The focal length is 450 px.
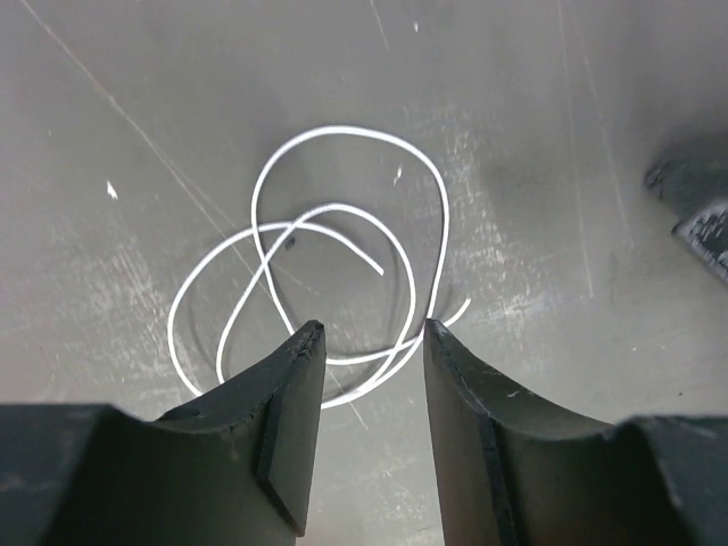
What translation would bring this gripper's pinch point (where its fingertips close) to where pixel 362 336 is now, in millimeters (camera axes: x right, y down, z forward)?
(-4, 9, 51)

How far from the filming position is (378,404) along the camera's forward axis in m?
0.212

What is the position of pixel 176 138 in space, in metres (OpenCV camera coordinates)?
(-0.074, -0.052, 0.169)

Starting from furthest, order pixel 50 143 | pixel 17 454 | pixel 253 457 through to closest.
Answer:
pixel 50 143 > pixel 253 457 > pixel 17 454

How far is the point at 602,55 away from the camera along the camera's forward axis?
173mm

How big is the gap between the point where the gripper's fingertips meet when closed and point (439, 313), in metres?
0.059

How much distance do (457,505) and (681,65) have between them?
19.0cm

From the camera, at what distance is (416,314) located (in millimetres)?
199

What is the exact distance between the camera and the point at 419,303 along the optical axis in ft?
0.648

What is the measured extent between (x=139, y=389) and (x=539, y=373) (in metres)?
0.187

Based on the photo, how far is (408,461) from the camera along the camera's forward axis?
0.733ft

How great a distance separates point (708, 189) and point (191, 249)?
212mm

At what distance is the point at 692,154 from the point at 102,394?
279 mm

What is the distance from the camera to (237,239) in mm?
182

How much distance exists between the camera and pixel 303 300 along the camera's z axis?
19.3 centimetres

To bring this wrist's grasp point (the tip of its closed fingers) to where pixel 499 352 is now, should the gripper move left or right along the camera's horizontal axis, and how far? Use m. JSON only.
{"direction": "right", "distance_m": 0.060}

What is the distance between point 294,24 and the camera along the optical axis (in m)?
0.161

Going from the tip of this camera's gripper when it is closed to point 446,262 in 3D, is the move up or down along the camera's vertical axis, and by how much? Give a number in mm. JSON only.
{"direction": "up", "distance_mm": 24}

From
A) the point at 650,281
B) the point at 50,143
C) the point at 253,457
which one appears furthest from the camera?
the point at 650,281

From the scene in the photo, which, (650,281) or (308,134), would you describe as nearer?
(308,134)

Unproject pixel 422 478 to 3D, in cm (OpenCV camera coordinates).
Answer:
(2.7, 10.5, 22.7)

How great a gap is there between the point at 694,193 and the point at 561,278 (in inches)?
2.42

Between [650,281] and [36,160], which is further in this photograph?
[650,281]

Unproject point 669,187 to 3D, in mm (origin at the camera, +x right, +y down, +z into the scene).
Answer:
(126, -36, 184)

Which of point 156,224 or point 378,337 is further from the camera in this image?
point 378,337

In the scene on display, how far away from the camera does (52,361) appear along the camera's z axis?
0.192 metres

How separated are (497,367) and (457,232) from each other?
70 mm
